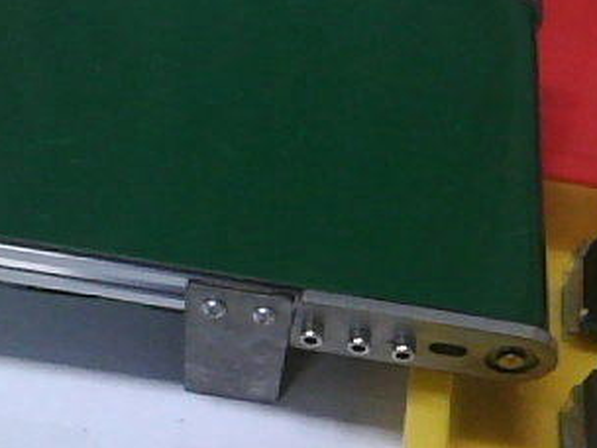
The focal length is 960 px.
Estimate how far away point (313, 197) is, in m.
0.307
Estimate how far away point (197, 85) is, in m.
0.328
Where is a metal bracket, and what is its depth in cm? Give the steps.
Pixel: (238, 327)
Endpoints: (185, 334), (286, 347)
Span in the image = √((286 − 185)² + (347 − 334)²) = 102 px
Real span ≈ 3.3 cm
Depth = focal length × real span / span in the image = 960 × 3.3 / 102 = 31.1 cm
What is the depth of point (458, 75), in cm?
34.3
